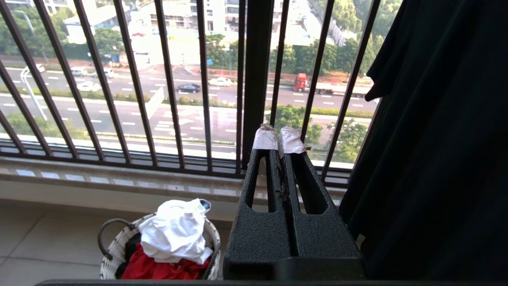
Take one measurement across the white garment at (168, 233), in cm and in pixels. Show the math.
Actual size ≈ 18.9 cm
Endpoints: (141, 236), (203, 231)
Size in pixels = √((203 - 141)² + (236 - 231)²) = 62 px
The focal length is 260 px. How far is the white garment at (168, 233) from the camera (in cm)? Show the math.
Depth = focal length × actual size / size in pixels = 260 × 18.9 / 62 = 79.3 cm
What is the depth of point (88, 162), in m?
1.312
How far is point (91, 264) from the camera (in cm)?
117.3
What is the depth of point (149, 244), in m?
0.778
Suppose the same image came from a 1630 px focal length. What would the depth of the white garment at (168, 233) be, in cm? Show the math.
Depth = focal length × actual size / size in pixels = 1630 × 18.9 / 62 = 496.9 cm
